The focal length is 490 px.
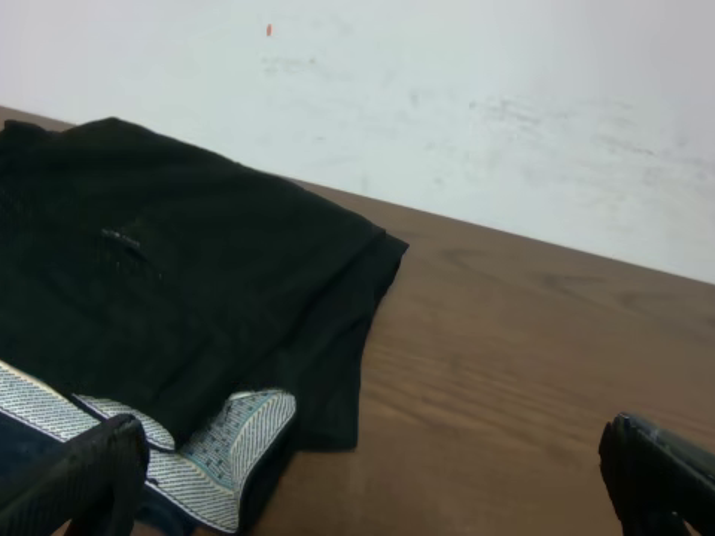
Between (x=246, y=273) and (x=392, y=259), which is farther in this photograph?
(x=392, y=259)

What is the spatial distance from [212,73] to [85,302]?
403mm

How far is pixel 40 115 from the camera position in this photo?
0.636 meters

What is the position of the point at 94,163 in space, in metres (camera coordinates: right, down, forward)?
(-0.188, -0.075, 0.352)

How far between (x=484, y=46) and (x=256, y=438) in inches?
18.32

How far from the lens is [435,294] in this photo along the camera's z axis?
45.9cm

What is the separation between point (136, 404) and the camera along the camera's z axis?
0.216 m

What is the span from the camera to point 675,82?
50.0 cm

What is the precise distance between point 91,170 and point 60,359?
165mm

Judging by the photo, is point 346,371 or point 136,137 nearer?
point 346,371

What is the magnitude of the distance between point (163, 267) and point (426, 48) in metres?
0.386

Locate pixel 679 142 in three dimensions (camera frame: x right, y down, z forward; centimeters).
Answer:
(36.4, -14.2, 52.7)

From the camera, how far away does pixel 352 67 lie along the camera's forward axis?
1.796 feet

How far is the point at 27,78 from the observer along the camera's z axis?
61.4 centimetres

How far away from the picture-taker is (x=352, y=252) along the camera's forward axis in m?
0.363

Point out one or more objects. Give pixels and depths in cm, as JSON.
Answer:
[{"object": "white wall", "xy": [495, 103], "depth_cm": 54.0}]

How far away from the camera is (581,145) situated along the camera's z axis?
0.546 meters

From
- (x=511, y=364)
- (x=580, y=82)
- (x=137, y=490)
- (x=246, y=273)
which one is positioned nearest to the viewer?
(x=137, y=490)
